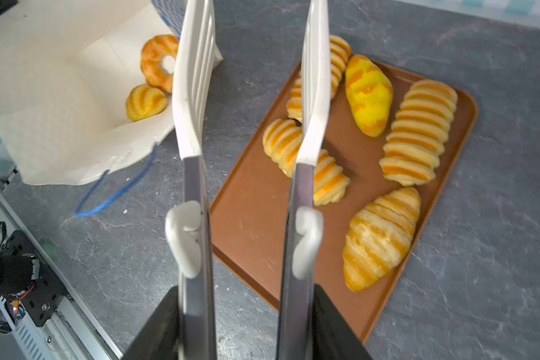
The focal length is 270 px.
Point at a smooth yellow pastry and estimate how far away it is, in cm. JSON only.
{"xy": [146, 100], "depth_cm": 48.3}
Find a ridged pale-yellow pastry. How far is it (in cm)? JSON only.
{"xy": [383, 226], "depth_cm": 31.9}
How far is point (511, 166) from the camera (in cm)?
34.0
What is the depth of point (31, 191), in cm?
59.8
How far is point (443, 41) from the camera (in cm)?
41.9
